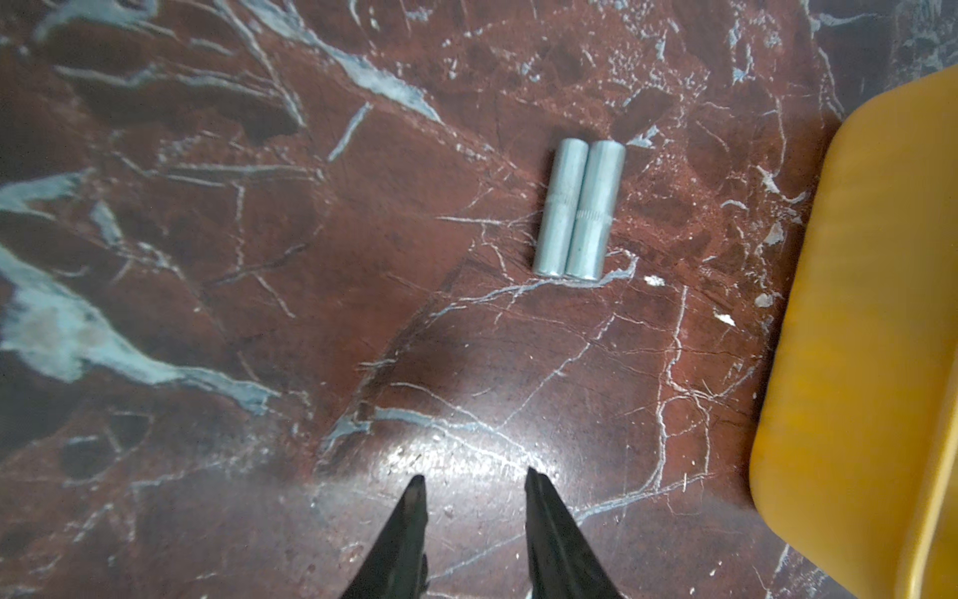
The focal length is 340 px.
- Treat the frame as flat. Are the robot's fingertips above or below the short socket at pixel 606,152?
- Below
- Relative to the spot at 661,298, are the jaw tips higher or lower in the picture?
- Lower
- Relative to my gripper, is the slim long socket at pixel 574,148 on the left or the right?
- Right
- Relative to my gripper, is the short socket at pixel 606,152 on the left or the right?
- Right
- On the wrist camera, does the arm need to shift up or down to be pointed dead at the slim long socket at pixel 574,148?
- Up
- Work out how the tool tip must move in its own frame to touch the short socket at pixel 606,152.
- Right by 4.7 cm, up by 7.7 cm, forward by 6.9 cm
